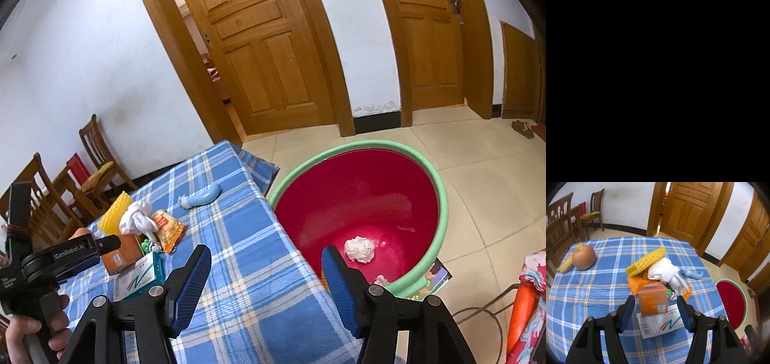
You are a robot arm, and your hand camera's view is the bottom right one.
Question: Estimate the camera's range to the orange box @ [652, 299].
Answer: 12.3cm

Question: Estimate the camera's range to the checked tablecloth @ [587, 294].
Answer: 15.0cm

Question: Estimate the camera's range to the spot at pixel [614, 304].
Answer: 15.4cm

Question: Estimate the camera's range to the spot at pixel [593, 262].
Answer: 19.1cm

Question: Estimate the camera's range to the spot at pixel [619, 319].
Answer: 6.8cm

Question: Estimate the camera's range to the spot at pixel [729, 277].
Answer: 118.3cm

